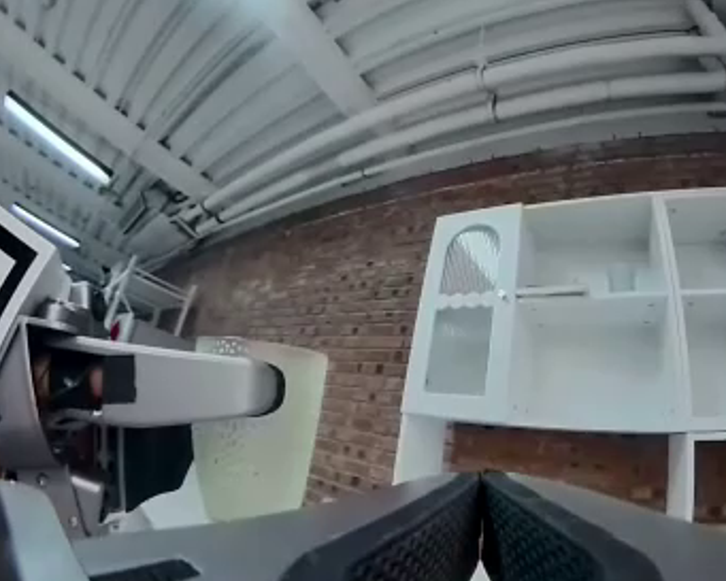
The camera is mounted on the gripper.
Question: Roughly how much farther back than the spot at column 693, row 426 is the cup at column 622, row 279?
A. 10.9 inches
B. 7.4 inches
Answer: A. 10.9 inches

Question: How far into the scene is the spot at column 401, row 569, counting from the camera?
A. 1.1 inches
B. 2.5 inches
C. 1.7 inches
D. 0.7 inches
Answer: B. 2.5 inches

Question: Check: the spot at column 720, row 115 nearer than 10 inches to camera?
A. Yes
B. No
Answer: B. No

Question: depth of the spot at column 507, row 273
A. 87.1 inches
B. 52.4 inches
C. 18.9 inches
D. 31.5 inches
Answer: D. 31.5 inches

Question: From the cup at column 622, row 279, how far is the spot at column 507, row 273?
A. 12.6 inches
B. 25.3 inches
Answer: A. 12.6 inches

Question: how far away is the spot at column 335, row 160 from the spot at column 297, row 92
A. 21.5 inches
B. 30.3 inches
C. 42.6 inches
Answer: A. 21.5 inches

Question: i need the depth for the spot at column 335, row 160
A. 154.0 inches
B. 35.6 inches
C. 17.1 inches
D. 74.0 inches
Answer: D. 74.0 inches

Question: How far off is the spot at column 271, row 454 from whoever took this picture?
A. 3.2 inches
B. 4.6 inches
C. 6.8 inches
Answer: C. 6.8 inches

